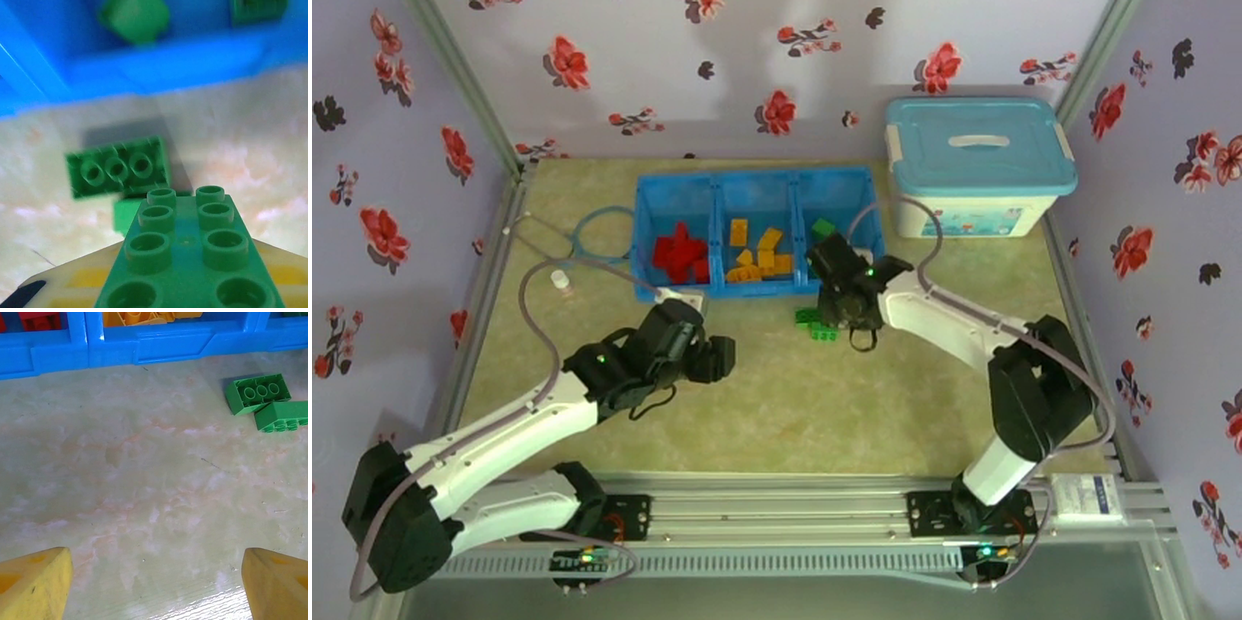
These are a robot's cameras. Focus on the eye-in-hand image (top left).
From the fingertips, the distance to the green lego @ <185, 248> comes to 3.1 cm.
